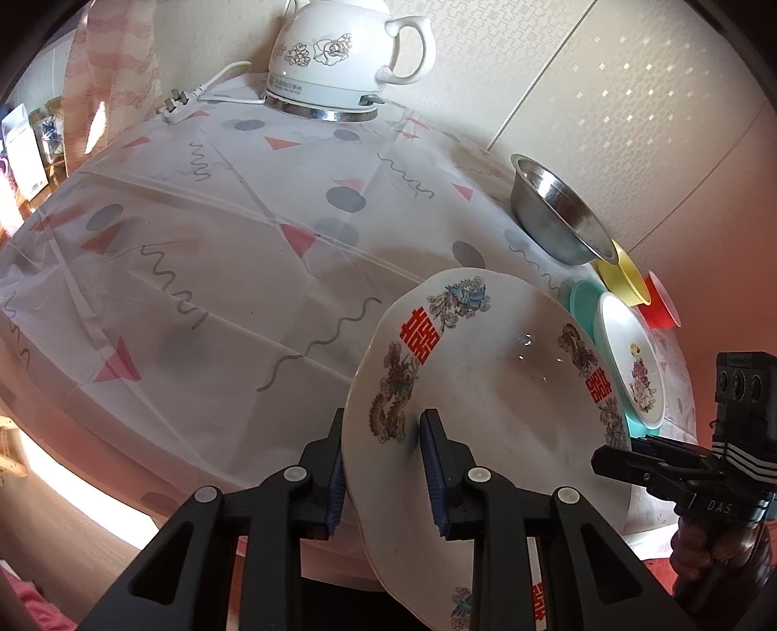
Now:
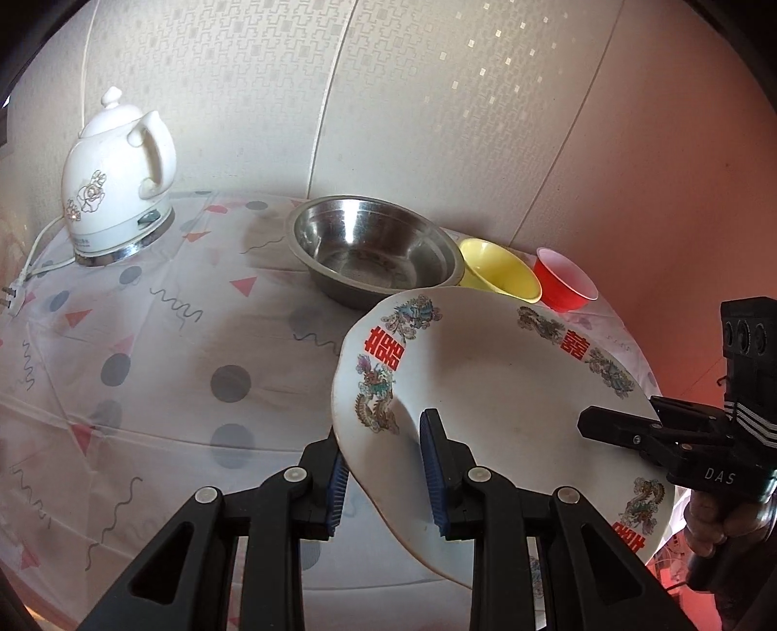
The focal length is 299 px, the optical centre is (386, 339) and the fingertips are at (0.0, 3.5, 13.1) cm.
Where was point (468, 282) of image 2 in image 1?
[606, 268]
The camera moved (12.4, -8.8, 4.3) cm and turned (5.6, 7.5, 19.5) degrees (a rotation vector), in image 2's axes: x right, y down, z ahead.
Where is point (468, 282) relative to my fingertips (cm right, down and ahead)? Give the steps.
In image 1: (606, 268)
Lens distortion: too large to triangulate
Depth by eye ≈ 31.8 cm
Right of the camera ≈ 9.1 cm
Down from the camera ≈ -6.3 cm
Offset = (right, down, depth) − fingertips = (9.1, -6.3, 31.8) − (0.0, 3.5, 13.1) = (9.1, -9.8, 18.7) cm
Between the fingers? no
